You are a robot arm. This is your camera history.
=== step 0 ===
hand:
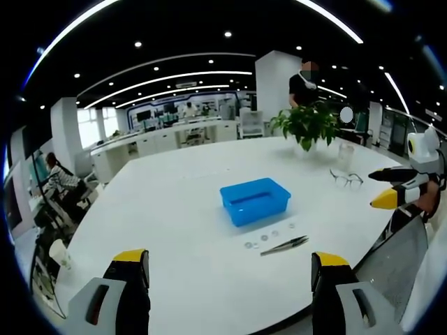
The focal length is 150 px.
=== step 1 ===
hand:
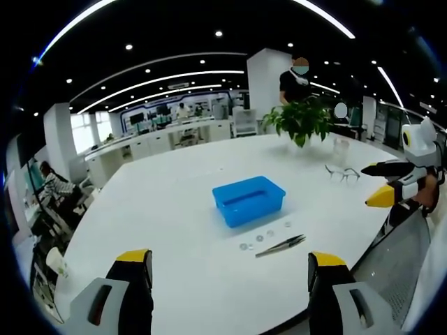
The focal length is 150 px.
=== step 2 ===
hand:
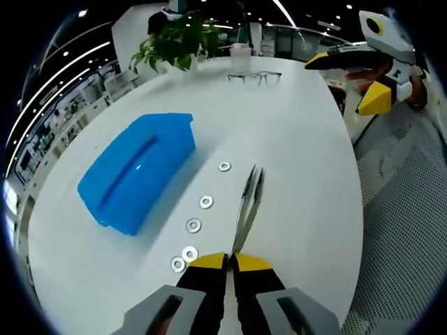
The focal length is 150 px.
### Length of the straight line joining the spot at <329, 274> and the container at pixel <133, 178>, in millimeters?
about 211 mm

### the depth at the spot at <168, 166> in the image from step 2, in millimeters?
about 168 mm

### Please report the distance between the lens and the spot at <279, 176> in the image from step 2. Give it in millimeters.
about 171 mm

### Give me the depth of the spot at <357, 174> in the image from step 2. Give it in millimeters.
about 162 mm

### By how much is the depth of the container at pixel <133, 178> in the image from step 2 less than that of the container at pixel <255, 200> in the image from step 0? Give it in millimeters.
323 mm

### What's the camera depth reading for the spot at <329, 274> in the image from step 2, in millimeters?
about 97 mm

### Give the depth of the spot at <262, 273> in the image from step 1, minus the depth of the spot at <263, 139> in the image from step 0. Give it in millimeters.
-948 mm

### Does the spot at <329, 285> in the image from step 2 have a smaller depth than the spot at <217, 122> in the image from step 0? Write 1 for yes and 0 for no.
1

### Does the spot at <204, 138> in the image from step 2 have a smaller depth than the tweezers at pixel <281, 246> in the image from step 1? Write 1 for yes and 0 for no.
1

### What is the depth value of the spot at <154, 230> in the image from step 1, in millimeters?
about 341 mm

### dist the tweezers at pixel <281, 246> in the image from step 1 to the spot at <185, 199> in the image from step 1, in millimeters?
about 326 mm

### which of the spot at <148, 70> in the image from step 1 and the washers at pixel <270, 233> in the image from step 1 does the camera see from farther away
the spot at <148, 70> in the image from step 1

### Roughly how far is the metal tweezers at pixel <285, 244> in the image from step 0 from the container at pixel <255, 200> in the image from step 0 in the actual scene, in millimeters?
about 177 mm

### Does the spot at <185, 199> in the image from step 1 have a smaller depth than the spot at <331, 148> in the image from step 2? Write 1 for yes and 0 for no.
0

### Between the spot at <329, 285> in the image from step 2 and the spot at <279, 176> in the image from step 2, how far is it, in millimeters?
about 138 mm

